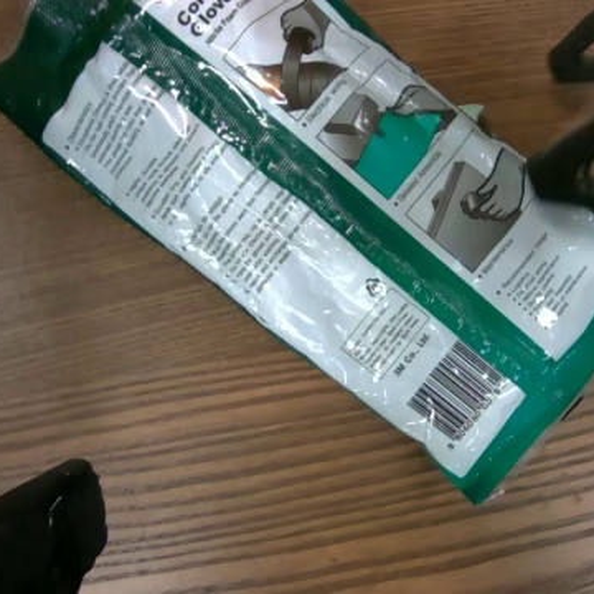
Determine whether the barcode is positioned to the right of the gripper in the frame. (Y/N)
Y.

how much left or right till im lined up with the package @ (233, 114)
(in inches)
Left: 2.0 inches.

How far does the barcode lie from the point of view of this shot, in inches?
Around 9.1 inches.

How far must the jaws travel forward to reach the level of the package @ (233, 114), in inches?
Around 6.0 inches.

